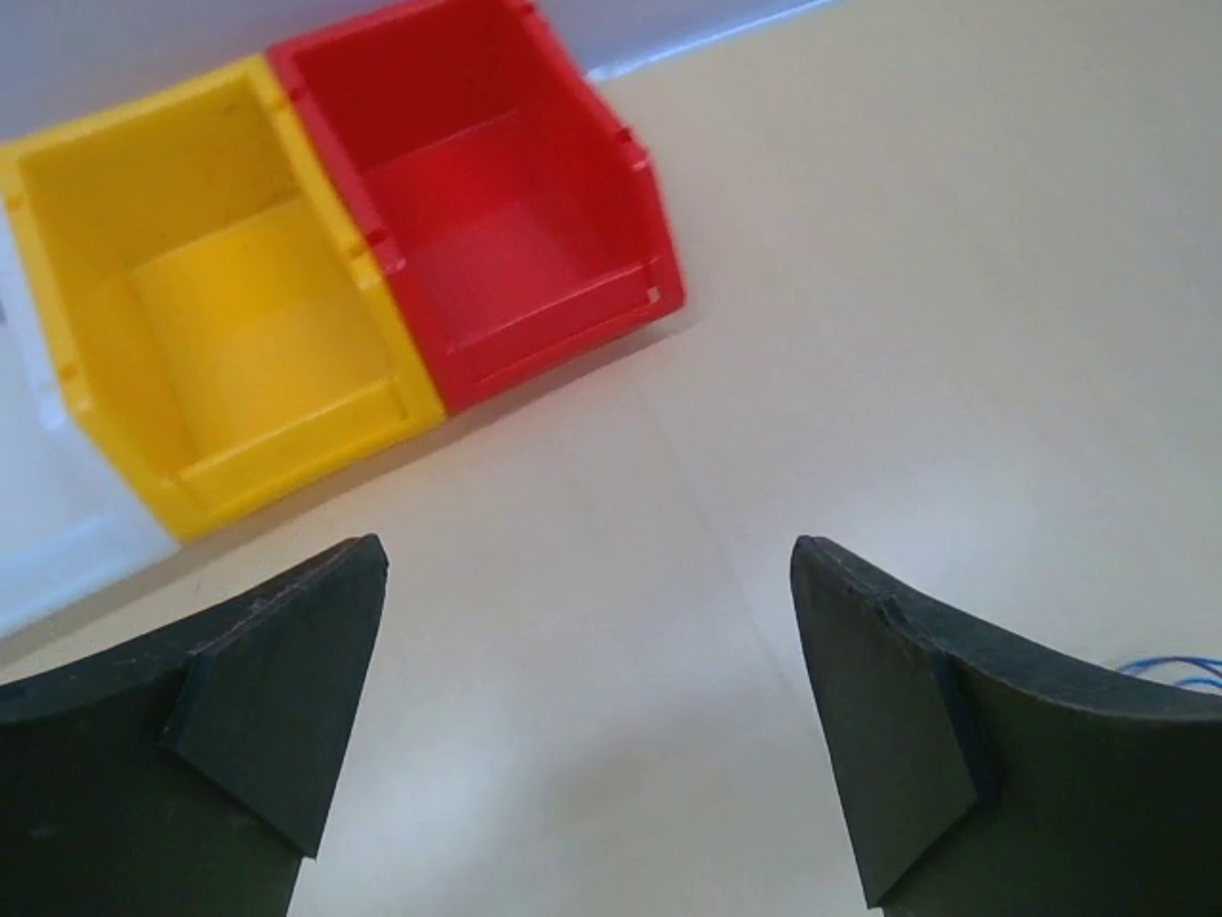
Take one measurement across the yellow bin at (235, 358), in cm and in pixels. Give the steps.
Actual span: about 18.7 cm
Edge pixels: (116, 109), (292, 488)
Apparent span = sqrt((292 - 116)^2 + (488 - 109)^2) = 418 px
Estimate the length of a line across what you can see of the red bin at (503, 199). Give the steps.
Actual span: about 11.7 cm
Edge pixels: (365, 234), (608, 109)
Apparent span = sqrt((608 - 365)^2 + (234 - 109)^2) = 273 px
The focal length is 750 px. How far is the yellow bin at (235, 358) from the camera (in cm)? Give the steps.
Distance = focal length * actual span / apparent span = 750 * 18.7 / 418 = 33.6 cm
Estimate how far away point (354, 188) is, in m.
0.305
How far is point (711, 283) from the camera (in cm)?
38.2
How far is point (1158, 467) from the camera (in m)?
0.345
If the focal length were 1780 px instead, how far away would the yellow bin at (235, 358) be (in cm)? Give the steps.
Distance = focal length * actual span / apparent span = 1780 * 18.7 / 418 = 79.6 cm
